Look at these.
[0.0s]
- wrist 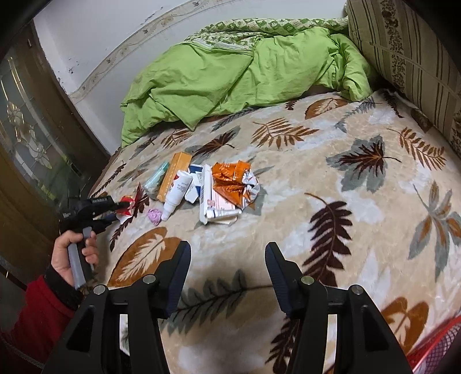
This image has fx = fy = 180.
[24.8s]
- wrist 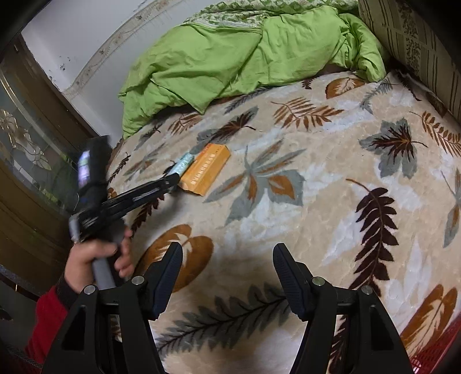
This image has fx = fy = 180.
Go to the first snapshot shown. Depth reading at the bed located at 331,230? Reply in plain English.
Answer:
That's 18.9 centimetres.
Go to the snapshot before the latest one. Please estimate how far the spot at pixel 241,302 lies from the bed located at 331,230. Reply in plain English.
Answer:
That's roughly 13.8 centimetres.
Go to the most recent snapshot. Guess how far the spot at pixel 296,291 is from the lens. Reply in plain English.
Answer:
Approximately 7.4 centimetres.
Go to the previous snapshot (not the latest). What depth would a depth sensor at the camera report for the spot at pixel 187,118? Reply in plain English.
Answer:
Roughly 52.5 centimetres from the viewpoint.
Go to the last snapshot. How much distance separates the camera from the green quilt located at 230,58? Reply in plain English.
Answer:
Depth: 39.8 centimetres.
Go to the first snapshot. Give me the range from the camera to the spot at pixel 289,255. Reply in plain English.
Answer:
I'd estimate 19.2 centimetres.
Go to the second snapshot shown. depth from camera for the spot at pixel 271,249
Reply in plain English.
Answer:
Maybe 19.6 centimetres.
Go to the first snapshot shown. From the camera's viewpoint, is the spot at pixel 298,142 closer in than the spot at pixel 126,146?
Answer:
Yes.
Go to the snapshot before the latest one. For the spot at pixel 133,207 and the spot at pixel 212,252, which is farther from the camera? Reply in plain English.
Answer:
The farther one is the spot at pixel 133,207.
